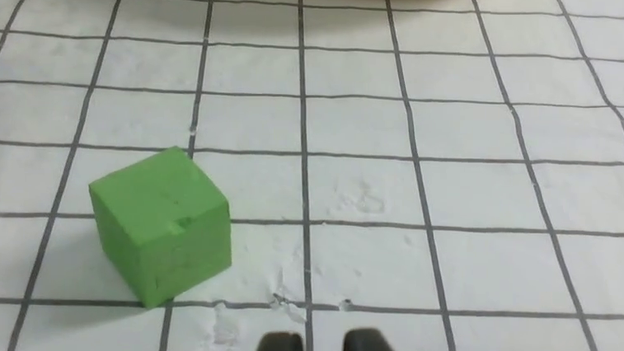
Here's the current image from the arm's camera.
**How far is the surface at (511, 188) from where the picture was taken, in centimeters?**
Approximately 31.0 cm.

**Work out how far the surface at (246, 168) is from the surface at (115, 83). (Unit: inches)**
I'd say 3.2 in.

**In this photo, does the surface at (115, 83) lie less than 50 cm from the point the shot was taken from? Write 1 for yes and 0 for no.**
1

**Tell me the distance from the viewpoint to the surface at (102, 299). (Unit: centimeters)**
25.4 cm.

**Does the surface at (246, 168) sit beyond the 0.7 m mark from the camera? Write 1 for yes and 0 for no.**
0

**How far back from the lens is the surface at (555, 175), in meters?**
Looks like 0.317 m.

